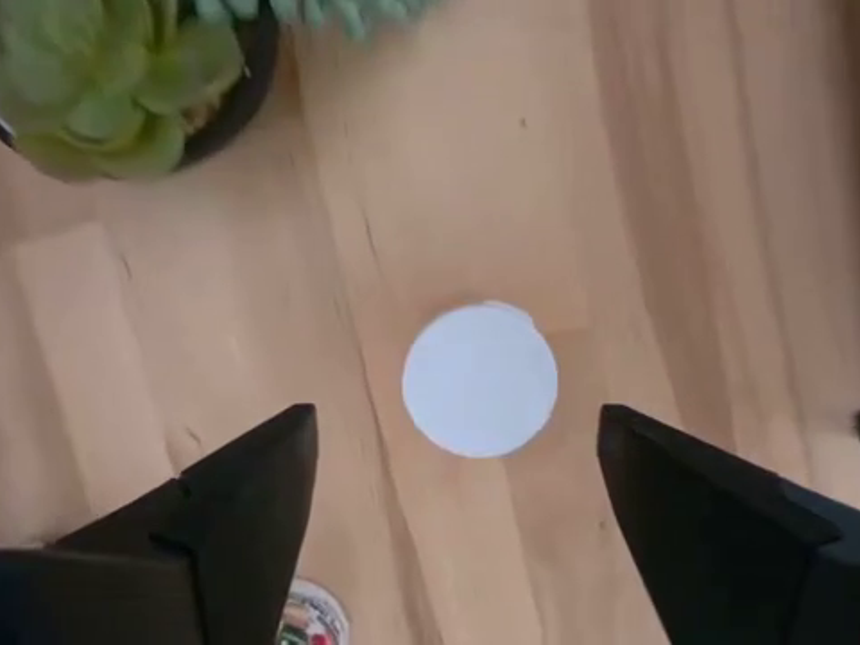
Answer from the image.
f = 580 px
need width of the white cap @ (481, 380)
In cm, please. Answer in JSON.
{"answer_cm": 4.5}

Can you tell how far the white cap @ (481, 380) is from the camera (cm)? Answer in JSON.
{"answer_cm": 16.8}

